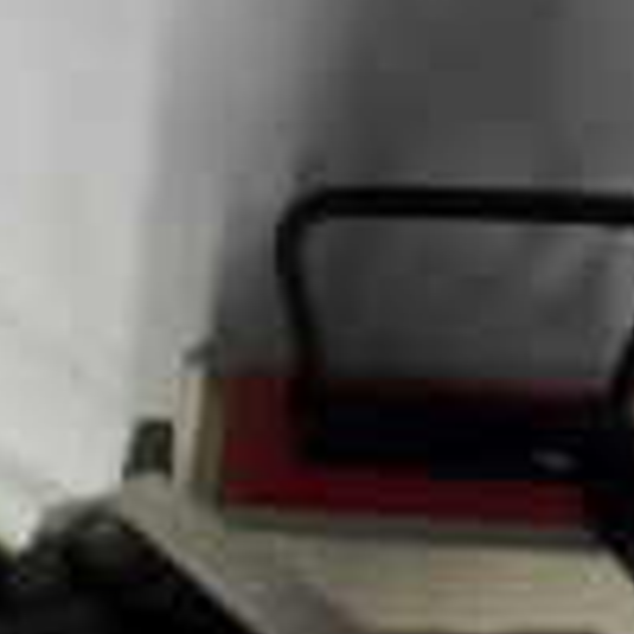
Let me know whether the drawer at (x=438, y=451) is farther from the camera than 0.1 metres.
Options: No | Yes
Yes
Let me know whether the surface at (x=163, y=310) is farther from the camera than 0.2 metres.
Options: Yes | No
Yes
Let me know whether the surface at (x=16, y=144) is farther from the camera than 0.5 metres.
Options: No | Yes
No
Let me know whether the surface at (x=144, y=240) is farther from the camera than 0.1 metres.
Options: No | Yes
Yes
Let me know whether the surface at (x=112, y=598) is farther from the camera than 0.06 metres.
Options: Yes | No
Yes
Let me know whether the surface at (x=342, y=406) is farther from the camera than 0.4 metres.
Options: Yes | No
No
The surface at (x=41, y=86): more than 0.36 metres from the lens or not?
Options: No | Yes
No
